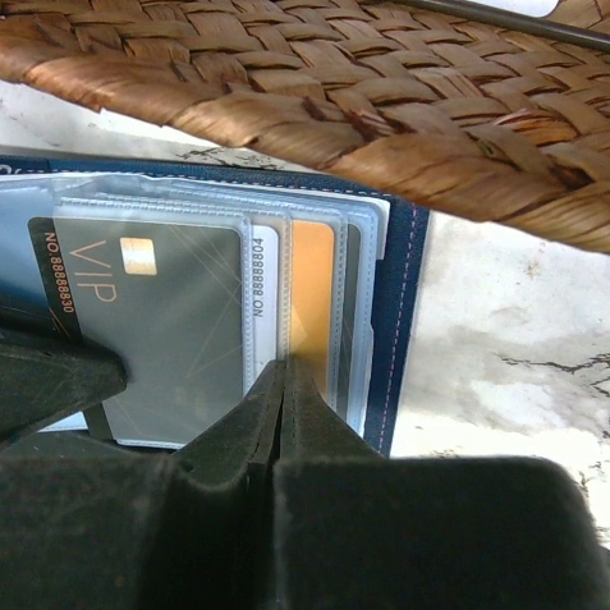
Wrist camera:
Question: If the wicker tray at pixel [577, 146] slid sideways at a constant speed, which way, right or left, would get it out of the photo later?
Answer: Left

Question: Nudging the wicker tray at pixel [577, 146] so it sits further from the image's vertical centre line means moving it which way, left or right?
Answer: Right

